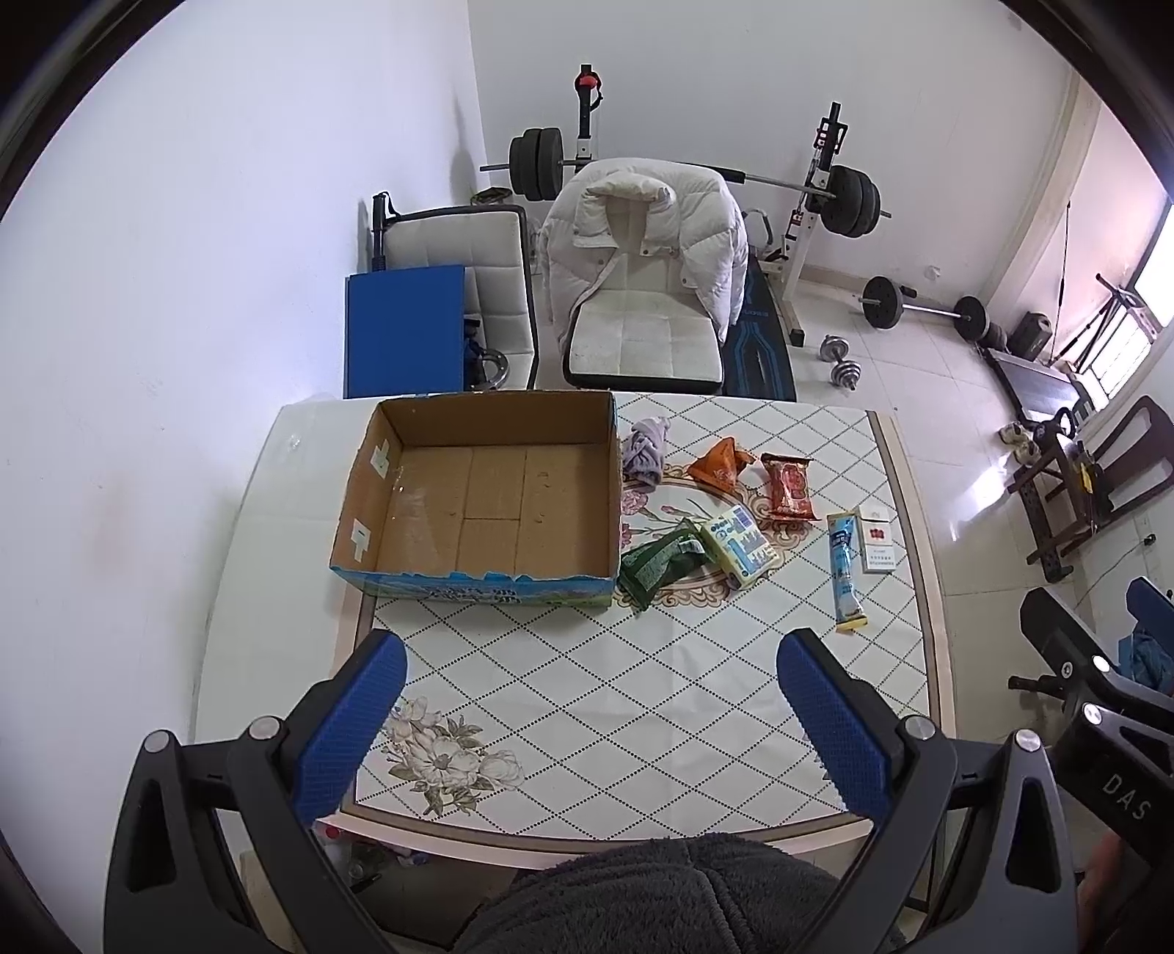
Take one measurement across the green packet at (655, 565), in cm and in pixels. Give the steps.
Actual span: about 11.8 cm
Edges: (622, 590), (700, 533)
Span in the image = sqrt((700 - 622)^2 + (590 - 533)^2) = 97 px
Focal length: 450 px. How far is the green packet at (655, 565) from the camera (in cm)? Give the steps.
Depth = focal length * actual span / span in the image = 450 * 11.8 / 97 = 54.7 cm
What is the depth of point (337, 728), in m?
0.08
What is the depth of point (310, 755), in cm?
6.6
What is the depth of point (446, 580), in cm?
45.0
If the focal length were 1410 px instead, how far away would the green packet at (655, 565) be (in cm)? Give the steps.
Depth = focal length * actual span / span in the image = 1410 * 11.8 / 97 = 171.5 cm
